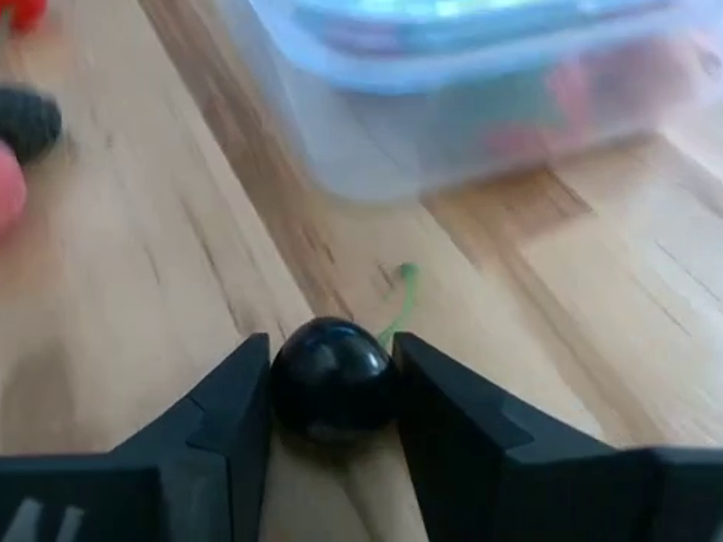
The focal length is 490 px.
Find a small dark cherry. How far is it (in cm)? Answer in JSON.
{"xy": [330, 383], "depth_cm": 9.1}
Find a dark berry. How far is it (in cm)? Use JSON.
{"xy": [8, 116], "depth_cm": 13.3}
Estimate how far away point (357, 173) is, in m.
0.140
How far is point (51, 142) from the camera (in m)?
0.148
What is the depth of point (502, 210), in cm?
13.8
